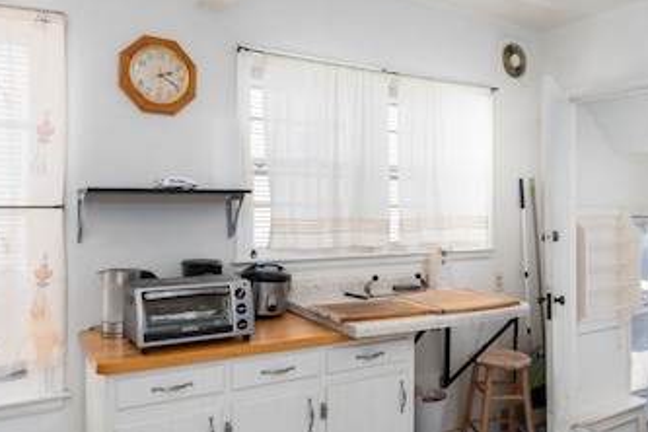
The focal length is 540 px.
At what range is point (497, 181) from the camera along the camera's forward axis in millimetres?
3547

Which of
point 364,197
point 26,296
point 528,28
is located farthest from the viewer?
point 528,28

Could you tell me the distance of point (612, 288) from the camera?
388 centimetres

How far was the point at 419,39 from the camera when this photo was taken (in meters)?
3.23

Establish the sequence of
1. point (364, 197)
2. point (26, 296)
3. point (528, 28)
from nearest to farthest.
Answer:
point (26, 296) → point (364, 197) → point (528, 28)

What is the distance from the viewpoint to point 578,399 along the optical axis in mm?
3782

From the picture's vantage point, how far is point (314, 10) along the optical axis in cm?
287

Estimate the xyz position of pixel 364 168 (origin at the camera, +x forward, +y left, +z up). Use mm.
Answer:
(3021, -237, 268)

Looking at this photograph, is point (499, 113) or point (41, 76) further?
point (499, 113)

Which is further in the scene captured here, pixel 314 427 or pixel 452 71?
pixel 452 71

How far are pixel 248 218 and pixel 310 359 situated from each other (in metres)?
0.80

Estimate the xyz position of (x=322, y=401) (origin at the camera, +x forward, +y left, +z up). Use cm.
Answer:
(228, 0, -78)

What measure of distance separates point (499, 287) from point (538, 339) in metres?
0.55

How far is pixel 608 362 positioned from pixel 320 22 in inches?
125

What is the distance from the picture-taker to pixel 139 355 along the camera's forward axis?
1.99 metres

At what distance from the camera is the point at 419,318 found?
2.41m

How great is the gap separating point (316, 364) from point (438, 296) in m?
0.90

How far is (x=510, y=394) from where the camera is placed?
339 cm

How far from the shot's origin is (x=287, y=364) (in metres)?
2.21

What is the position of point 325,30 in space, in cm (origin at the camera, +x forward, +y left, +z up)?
(290, -2, 100)

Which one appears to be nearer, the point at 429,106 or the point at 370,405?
the point at 370,405

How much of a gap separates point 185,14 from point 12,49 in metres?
0.74

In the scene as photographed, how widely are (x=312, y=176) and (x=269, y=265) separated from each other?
0.53 meters
